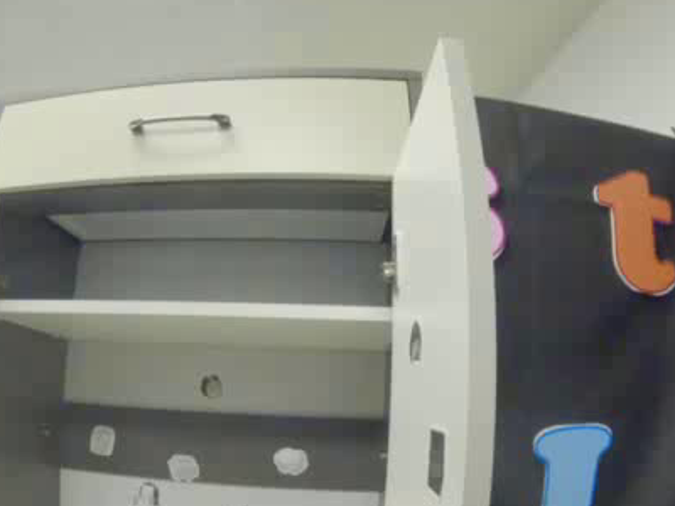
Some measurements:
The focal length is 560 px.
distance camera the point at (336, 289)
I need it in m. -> Roughly 0.789m from the viewpoint.
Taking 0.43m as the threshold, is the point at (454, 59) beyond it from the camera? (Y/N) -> N
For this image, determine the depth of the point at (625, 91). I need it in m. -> That's 1.558m.
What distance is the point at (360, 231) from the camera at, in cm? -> It's roughly 75.8cm from the lens.
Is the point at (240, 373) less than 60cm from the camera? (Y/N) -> N
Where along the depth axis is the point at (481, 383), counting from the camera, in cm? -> The camera is 24.3cm from the point at (481, 383).
